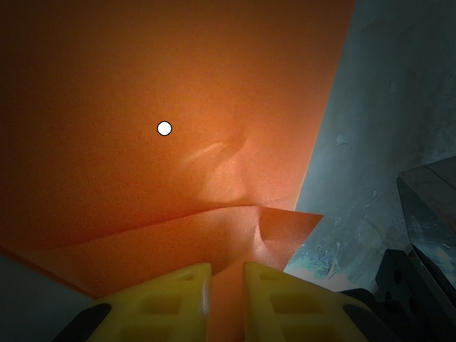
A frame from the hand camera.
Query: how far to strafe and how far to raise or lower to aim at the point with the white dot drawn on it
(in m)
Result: 0.014 m left and 0.053 m up, then it's aligned.
